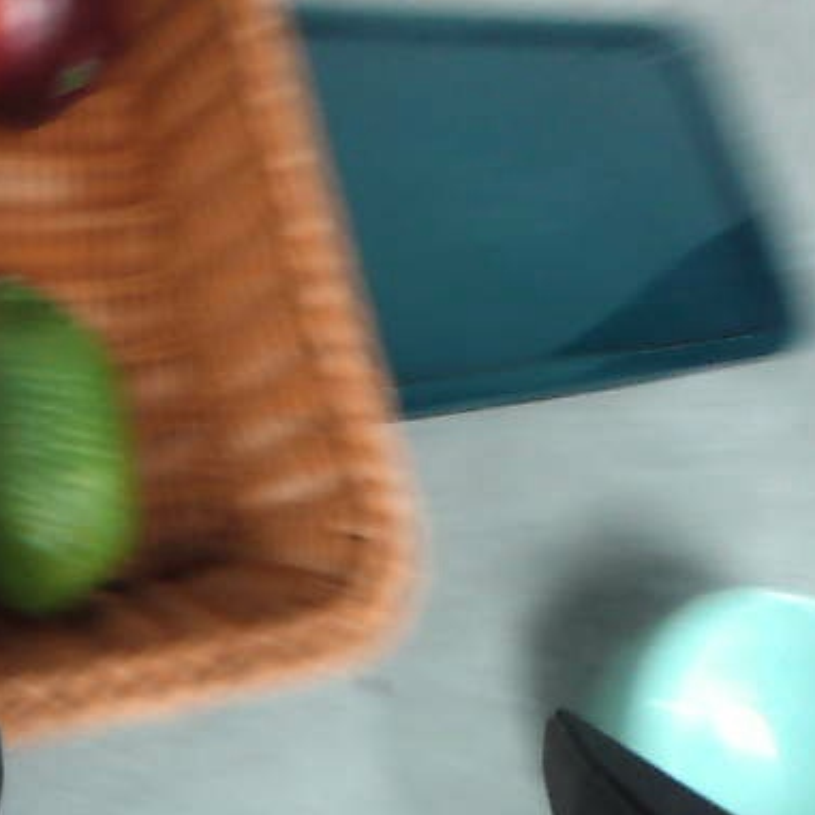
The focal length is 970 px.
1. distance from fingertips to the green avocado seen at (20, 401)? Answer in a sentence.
The green avocado seen at (20, 401) lies roughly 0.144 meters from the fingertips.
